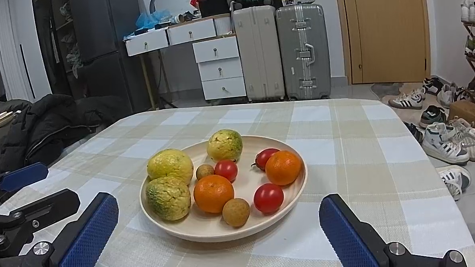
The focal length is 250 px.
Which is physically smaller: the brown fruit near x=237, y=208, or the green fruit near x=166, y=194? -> the brown fruit
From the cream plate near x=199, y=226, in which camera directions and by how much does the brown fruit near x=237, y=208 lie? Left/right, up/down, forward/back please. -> right by 38 mm, up by 26 mm and back by 17 mm
